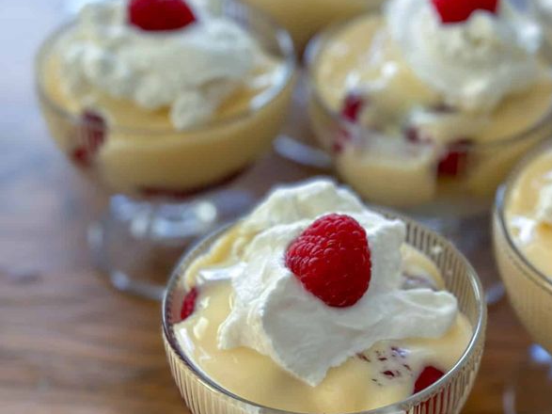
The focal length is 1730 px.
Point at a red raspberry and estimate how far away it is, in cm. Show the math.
Location: (332, 260)
Endpoints: (321, 216), (346, 308)
Apparent size = √((346 − 321)² + (308 − 216)²) = 95 px
Actual size ≈ 2.7 cm
Depth = focal length × actual size ÷ apparent size = 1730 × 2.7 ÷ 95 = 49.2 cm
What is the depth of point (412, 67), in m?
0.612
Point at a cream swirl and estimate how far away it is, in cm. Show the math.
Location: (302, 312)
Endpoints: (215, 269), (454, 316)
Apparent size = √((454 − 215)² + (316 − 269)²) = 244 px
Actual size ≈ 6.9 cm
Depth = focal length × actual size ÷ apparent size = 1730 × 6.9 ÷ 244 = 48.9 cm
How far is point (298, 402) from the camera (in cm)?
47.8
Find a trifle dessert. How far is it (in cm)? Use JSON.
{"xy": [324, 379], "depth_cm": 48.1}
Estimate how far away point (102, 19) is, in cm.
61.3
